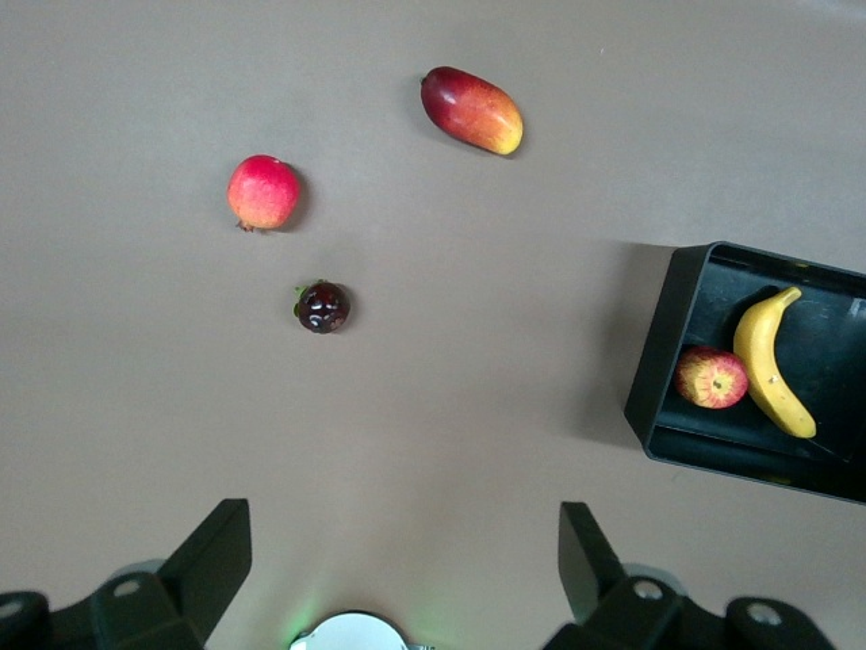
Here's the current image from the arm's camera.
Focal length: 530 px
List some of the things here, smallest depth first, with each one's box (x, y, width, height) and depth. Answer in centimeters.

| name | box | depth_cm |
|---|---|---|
| red apple | [421, 66, 103, 88] | 54.6 |
| red apple | [227, 154, 73, 78] | 55.3 |
| red apple | [674, 345, 74, 64] | 58.6 |
| yellow banana | [733, 287, 83, 152] | 60.6 |
| black plastic tray | [625, 242, 241, 260] | 63.5 |

